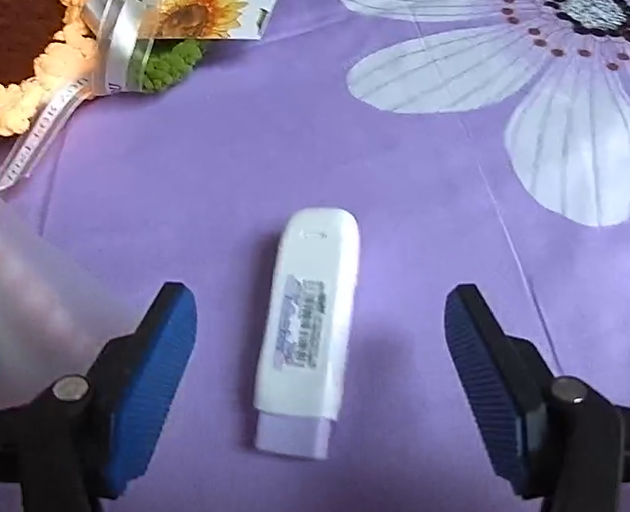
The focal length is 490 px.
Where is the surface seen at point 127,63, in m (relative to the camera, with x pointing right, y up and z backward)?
(-0.090, 0.088, -0.204)

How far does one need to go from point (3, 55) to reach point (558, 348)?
0.973ft

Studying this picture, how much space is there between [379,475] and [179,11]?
0.229m

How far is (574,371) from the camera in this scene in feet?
0.422

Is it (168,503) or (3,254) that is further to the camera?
(168,503)

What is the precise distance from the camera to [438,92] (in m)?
0.191

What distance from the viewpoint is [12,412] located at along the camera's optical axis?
0.250 ft

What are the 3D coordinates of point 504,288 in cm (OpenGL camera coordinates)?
(6.0, -1.2, -14.7)

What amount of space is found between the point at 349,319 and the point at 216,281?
0.180 feet

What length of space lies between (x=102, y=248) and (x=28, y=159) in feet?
0.244

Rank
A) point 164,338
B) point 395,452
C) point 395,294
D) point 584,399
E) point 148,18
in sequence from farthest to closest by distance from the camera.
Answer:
point 148,18 > point 395,294 > point 395,452 > point 164,338 > point 584,399

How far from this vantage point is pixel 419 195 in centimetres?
17.1

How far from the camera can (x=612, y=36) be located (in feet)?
0.601

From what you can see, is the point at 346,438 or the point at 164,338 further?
the point at 346,438

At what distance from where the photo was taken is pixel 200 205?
0.193m

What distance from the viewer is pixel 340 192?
7.07 inches

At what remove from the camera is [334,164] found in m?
0.187

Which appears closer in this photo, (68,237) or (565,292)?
(565,292)

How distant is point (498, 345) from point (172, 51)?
197 millimetres

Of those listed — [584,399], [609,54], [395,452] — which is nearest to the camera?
[584,399]

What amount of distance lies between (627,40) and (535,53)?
0.051m

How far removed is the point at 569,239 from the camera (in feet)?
0.485

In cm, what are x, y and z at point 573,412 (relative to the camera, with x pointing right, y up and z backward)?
(4.3, -2.9, -7.2)
